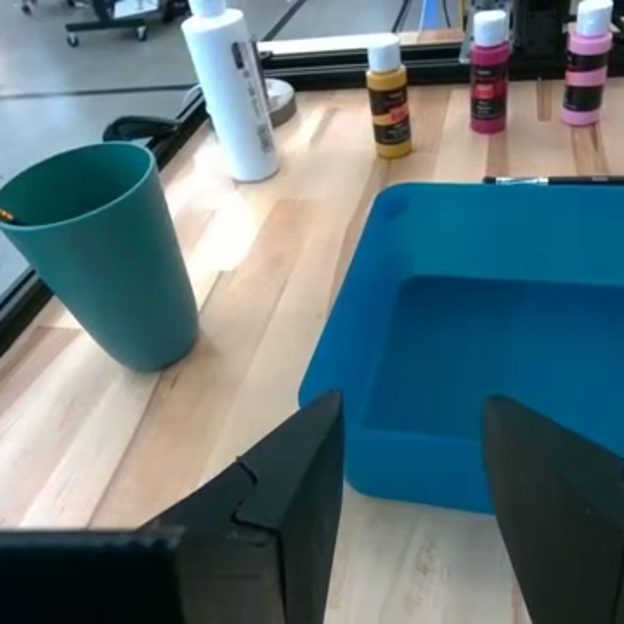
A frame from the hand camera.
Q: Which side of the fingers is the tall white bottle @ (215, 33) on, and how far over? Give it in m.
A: left 0.123 meters
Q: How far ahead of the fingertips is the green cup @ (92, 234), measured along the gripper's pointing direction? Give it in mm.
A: 181 millimeters
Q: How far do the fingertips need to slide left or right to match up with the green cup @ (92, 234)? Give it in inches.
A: left 5.7 inches
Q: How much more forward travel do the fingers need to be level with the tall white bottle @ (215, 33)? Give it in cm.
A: 37.7 centimeters
